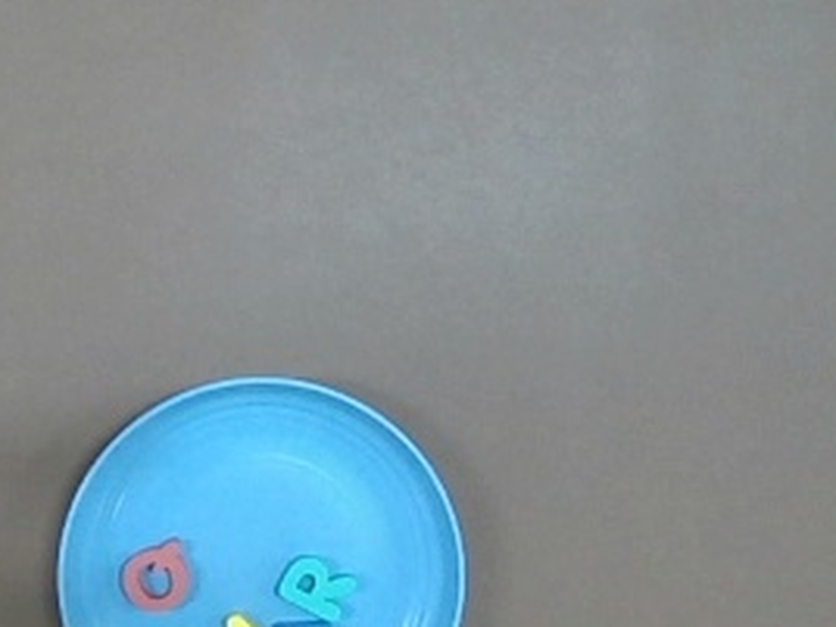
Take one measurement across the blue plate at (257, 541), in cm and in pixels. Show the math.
Real size ≈ 19.6 cm
Edges: (60, 577), (463, 577)
Apparent size = 463 - 60 = 403 px
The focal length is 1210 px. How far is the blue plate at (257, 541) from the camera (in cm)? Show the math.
Depth = focal length * real size / apparent size = 1210 * 19.6 / 403 = 58.8 cm
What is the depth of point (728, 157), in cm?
58.8
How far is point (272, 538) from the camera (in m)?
0.603
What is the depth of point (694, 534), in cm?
60.5
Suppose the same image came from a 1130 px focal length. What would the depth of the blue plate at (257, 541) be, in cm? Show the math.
Depth = focal length * real size / apparent size = 1130 * 19.6 / 403 = 55.0 cm
